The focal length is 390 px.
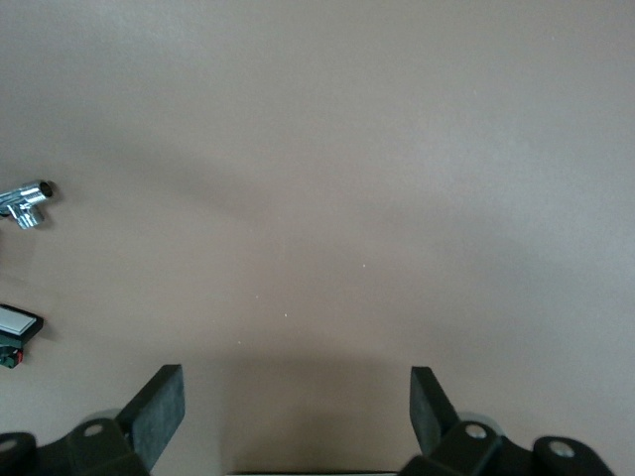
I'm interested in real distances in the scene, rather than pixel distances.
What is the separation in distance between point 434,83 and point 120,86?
0.883 feet

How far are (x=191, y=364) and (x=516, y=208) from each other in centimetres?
37.0

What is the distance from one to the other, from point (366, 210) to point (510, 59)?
0.179m

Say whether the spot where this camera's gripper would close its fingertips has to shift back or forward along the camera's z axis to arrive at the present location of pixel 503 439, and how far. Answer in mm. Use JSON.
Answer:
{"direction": "back", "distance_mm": 58}

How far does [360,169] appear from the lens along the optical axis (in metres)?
0.354

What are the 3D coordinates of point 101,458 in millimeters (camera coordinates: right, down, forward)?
(-53, 52, 91)

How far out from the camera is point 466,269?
389 mm

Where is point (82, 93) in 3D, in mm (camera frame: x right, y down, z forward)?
(-204, -127, 326)

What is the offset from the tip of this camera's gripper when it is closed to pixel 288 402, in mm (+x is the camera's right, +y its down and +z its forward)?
(-26, 119, 270)

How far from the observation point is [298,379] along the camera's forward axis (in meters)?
0.425

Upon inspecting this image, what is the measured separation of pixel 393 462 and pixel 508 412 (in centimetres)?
15.1

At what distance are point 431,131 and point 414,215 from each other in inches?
3.10

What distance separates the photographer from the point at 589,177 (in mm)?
362

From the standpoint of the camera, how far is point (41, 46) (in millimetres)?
314

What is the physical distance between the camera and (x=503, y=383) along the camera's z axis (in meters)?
0.435

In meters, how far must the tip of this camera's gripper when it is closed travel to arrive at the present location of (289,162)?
0.230

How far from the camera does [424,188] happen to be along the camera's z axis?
361 mm

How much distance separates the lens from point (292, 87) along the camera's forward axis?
330 millimetres

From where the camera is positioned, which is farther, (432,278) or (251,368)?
(251,368)

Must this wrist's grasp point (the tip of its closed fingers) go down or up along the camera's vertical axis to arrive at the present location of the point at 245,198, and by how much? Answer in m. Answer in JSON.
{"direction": "up", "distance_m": 0.103}

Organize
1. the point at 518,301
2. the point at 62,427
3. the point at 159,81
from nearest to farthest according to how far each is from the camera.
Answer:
the point at 159,81 < the point at 518,301 < the point at 62,427

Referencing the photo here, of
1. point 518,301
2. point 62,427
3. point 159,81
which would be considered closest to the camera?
point 159,81

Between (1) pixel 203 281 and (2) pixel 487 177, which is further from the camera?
(1) pixel 203 281

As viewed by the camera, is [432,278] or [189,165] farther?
[432,278]

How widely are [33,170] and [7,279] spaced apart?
0.118 m

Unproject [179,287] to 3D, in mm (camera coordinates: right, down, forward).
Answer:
(-142, 45, 386)

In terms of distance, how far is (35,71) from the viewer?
0.320m
